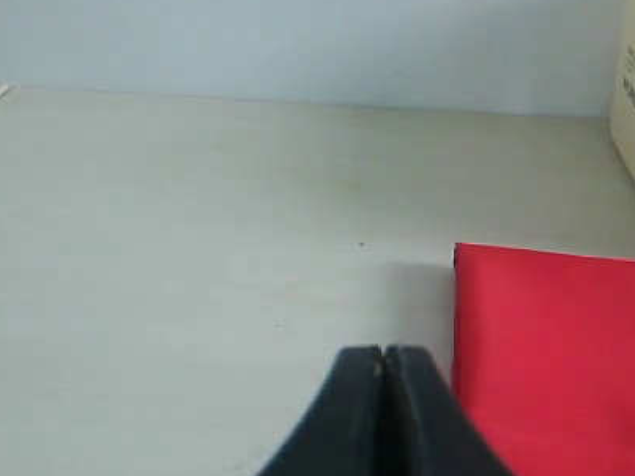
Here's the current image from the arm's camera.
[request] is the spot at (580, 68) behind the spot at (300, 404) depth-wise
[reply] yes
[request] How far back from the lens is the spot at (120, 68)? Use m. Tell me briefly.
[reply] The depth is 0.726 meters.
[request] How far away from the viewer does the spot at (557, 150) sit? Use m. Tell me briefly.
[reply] Depth: 0.644 meters.
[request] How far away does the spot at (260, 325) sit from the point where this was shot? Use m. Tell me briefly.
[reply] Looks like 0.454 meters.
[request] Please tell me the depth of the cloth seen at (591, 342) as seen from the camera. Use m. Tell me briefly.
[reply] Around 0.418 meters.
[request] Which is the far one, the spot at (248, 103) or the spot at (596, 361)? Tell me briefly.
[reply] the spot at (248, 103)
